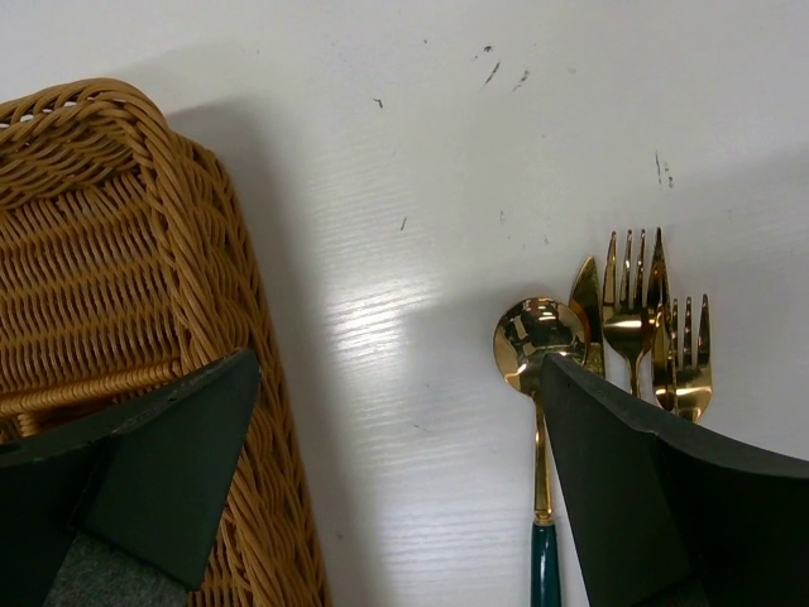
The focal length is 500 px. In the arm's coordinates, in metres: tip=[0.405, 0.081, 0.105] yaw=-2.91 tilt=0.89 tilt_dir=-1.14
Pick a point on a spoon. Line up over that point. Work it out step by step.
Spoon: pixel (537, 328)
Going straight down, the gripper lands at: (449, 339)
Error right in the image: about 0.041 m
Error up in the image: about 0.008 m
Image right, in the arm's axes = (cos(yaw), sin(yaw)) = (cos(-2.91), sin(-2.91)) = (-0.973, -0.230)
Image up, in the arm's axes = (-sin(yaw), cos(yaw)) = (0.230, -0.973)
Move = error right * image right + error up * image up = 0.041 * (-0.973, -0.230) + 0.008 * (0.230, -0.973) = (-0.038, -0.017) m
Goal = tip + move = (0.405, 0.081) + (-0.038, -0.017) = (0.367, 0.064) m
Length of the move = sqrt((-0.038)^2 + (-0.017)^2) = 0.042 m
Lined up already (within 0.02 m)? 0.042 >= 0.02, so no
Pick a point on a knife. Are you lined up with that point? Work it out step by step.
Knife: pixel (585, 300)
Going straight down, the gripper lands at: (449, 339)
Error right in the image: about 0.062 m
Error up in the image: about 0.019 m
Image right, in the arm's axes = (cos(yaw), sin(yaw)) = (cos(-2.91), sin(-2.91)) = (-0.973, -0.230)
Image up, in the arm's axes = (-sin(yaw), cos(yaw)) = (0.230, -0.973)
Move = error right * image right + error up * image up = 0.062 * (-0.973, -0.230) + 0.019 * (0.230, -0.973) = (-0.056, -0.033) m
Goal = tip + move = (0.405, 0.081) + (-0.056, -0.033) = (0.349, 0.048) m
Length of the move = sqrt((-0.056)^2 + (-0.033)^2) = 0.065 m
Lined up (within 0.02 m)? 0.065 >= 0.02, so no
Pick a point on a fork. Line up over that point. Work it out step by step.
Fork: pixel (627, 325)
Going straight down, the gripper lands at: (449, 339)
Error right in the image: about 0.079 m
Error up in the image: about 0.008 m
Image right, in the arm's axes = (cos(yaw), sin(yaw)) = (cos(-2.91), sin(-2.91)) = (-0.973, -0.230)
Image up, in the arm's axes = (-sin(yaw), cos(yaw)) = (0.230, -0.973)
Move = error right * image right + error up * image up = 0.079 * (-0.973, -0.230) + 0.008 * (0.230, -0.973) = (-0.075, -0.026) m
Goal = tip + move = (0.405, 0.081) + (-0.075, -0.026) = (0.330, 0.055) m
Length of the move = sqrt((-0.075)^2 + (-0.026)^2) = 0.079 m
Lined up already (within 0.02 m)? 0.079 >= 0.02, so no
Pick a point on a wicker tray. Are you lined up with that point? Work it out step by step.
Wicker tray: pixel (130, 281)
Going straight down, the gripper lands at: (449, 339)
Error right in the image: about -0.169 m
Error up in the image: about 0.028 m
Image right, in the arm's axes = (cos(yaw), sin(yaw)) = (cos(-2.91), sin(-2.91)) = (-0.973, -0.230)
Image up, in the arm's axes = (-sin(yaw), cos(yaw)) = (0.230, -0.973)
Move = error right * image right + error up * image up = -0.169 * (-0.973, -0.230) + 0.028 * (0.230, -0.973) = (0.171, 0.012) m
Goal = tip + move = (0.405, 0.081) + (0.171, 0.012) = (0.576, 0.093) m
Length of the move = sqrt(0.171^2 + 0.012^2) = 0.171 m
Lined up (within 0.02 m)? 0.171 >= 0.02, so no
